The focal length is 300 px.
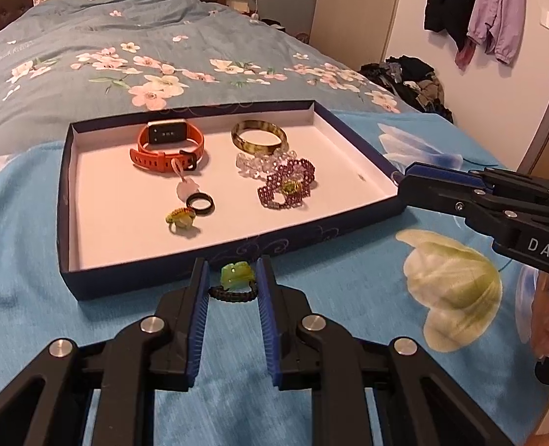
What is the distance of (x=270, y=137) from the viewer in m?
0.338

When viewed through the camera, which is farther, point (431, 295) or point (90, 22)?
point (90, 22)

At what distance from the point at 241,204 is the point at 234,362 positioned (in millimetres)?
132

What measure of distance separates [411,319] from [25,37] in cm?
157.5

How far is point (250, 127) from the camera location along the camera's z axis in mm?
343

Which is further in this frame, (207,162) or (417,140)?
(417,140)

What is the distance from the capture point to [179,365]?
0.230 feet

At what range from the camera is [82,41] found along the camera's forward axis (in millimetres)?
641

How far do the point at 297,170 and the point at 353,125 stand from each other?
17.6 cm

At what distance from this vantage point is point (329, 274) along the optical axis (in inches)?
8.68

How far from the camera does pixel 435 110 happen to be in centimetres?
143.4

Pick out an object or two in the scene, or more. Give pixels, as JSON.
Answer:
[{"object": "green-stone ring", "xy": [235, 281]}]

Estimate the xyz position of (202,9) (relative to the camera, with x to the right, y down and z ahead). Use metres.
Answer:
(-0.380, -1.227, 1.400)

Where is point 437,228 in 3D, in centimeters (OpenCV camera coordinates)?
(17.0, 1.0, 28.2)

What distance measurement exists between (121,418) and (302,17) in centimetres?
284.4

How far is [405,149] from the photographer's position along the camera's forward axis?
1.276 ft

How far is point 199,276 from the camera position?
106 mm

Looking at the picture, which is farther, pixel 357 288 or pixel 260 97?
pixel 260 97
